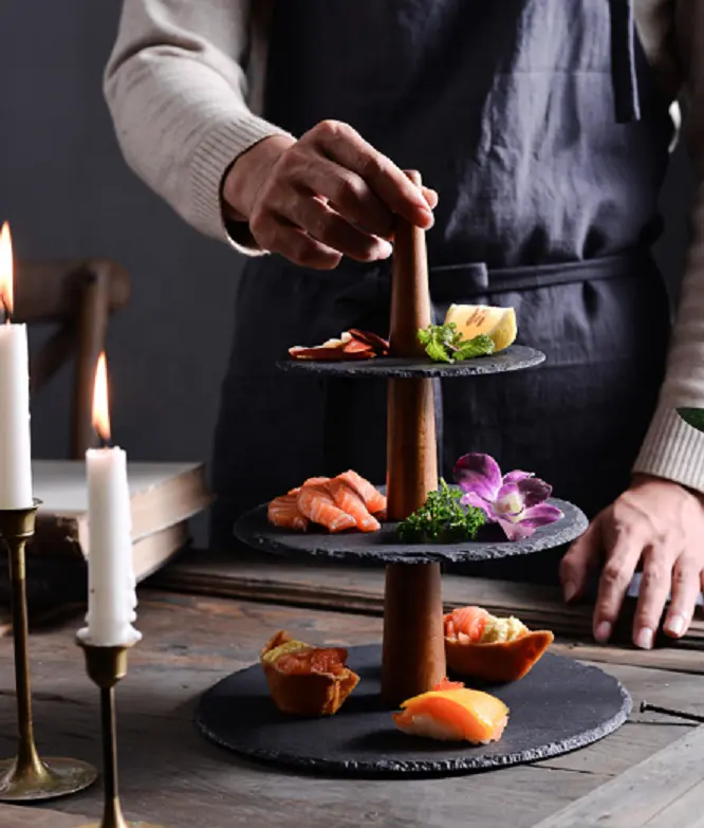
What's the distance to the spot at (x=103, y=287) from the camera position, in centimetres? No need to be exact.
Maybe 255 cm.
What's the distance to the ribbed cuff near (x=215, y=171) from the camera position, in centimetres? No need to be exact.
Maybe 187 cm.
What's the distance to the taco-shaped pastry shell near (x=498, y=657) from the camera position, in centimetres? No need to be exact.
Maybe 159 cm.
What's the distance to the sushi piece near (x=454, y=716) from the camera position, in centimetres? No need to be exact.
Maybe 148 cm.
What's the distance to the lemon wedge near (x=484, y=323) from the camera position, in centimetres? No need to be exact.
Maybe 153 cm.
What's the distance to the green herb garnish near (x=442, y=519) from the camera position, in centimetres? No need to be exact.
Maybe 150 cm.
